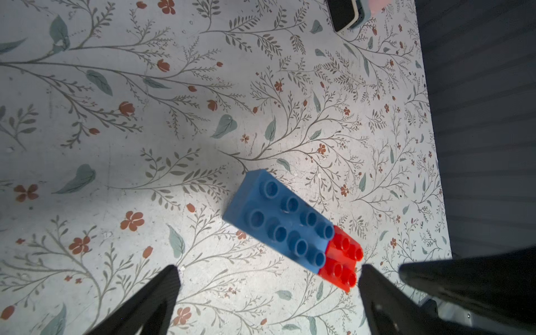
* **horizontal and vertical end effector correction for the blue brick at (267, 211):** Left: 0.000 metres, up: 0.027 metres
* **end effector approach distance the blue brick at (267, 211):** 0.013 metres
